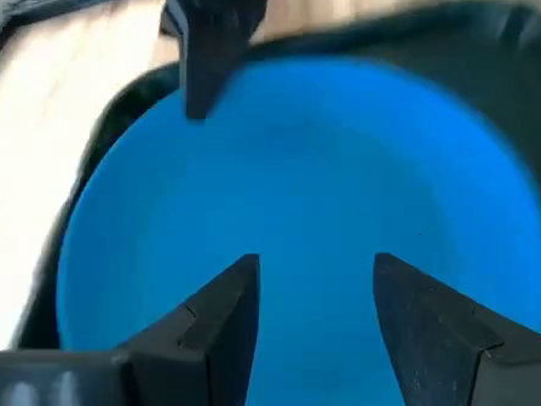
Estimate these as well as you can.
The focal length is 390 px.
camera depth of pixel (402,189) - 0.225 m
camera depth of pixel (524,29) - 0.279 m
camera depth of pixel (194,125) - 0.261 m
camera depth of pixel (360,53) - 0.315 m
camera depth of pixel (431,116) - 0.226 m
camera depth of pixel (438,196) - 0.214 m
